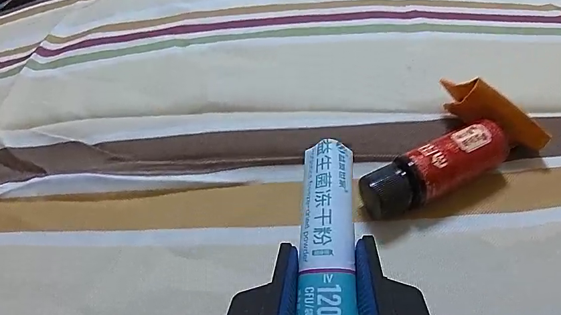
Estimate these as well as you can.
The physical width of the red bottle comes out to 2 cm.
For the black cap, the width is 2 cm.
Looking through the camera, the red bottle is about 16 cm away.
